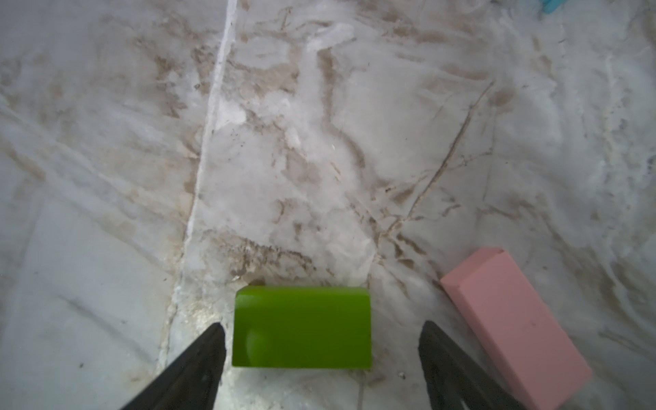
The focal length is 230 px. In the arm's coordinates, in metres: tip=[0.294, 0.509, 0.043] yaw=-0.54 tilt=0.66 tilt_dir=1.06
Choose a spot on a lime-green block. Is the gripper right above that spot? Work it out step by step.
Lime-green block: pixel (301, 326)
Spot straight below the gripper: (320, 330)
Gap right in the image ≈ -0.008 m
Gap up in the image ≈ 0.001 m
Image right, in the arm's axes = (cos(yaw), sin(yaw)) = (cos(-0.54), sin(-0.54)) = (0.858, -0.514)
Image up, in the arm's axes = (-sin(yaw), cos(yaw)) = (0.514, 0.858)
Move = gap right × image right + gap up × image up = -0.008 × (0.858, -0.514) + 0.001 × (0.514, 0.858) = (-0.006, 0.005) m
New position = tip + move = (0.294, 0.509) + (-0.006, 0.005) = (0.288, 0.514) m
Distance to move = √((-0.006)² + 0.005²) = 0.008 m
Lined up (within 0.02 m)? 0.008 < 0.02, so yes
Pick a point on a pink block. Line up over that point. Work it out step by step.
Pink block: pixel (514, 326)
Spot straight below the gripper: (320, 330)
Gap right in the image ≈ 0.085 m
Gap up in the image ≈ 0.001 m
Image right, in the arm's axes = (cos(yaw), sin(yaw)) = (cos(-0.54), sin(-0.54)) = (0.858, -0.514)
Image up, in the arm's axes = (-sin(yaw), cos(yaw)) = (0.514, 0.858)
Move = gap right × image right + gap up × image up = 0.085 × (0.858, -0.514) + 0.001 × (0.514, 0.858) = (0.073, -0.043) m
New position = tip + move = (0.294, 0.509) + (0.073, -0.043) = (0.367, 0.466) m
Distance to move = √(0.073² + (-0.043)²) = 0.085 m
Already lined up (within 0.02 m)? 0.085 ≥ 0.02, so no
